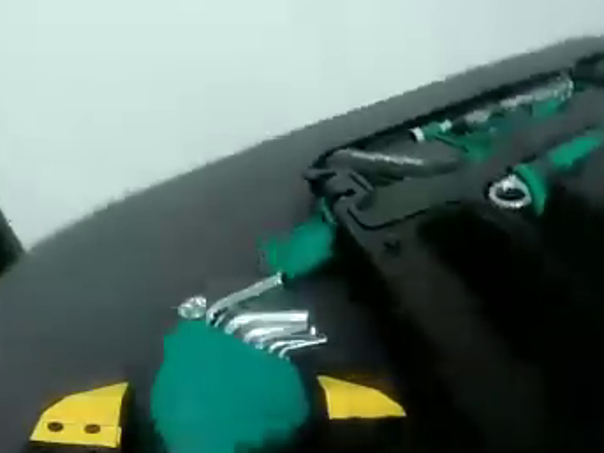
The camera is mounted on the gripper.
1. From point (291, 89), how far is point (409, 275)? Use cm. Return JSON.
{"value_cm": 44.3}
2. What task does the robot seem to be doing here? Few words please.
Handling tools by a black case
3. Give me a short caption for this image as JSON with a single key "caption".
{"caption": "Wrist-camera view of green and silver tools by an open black case"}
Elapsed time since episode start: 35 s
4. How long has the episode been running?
The episode has been running for 35 s.
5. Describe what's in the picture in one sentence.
A slightly blurry view shows yellow gripper fingertips around a green object with silver bent rods, next to an open black case holding green and metallic tools on a dark surface.
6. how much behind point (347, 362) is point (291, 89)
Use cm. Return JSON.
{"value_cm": 38.5}
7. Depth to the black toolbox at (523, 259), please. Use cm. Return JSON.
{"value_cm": 10.4}
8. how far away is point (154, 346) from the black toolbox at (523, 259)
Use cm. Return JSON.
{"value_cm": 15.6}
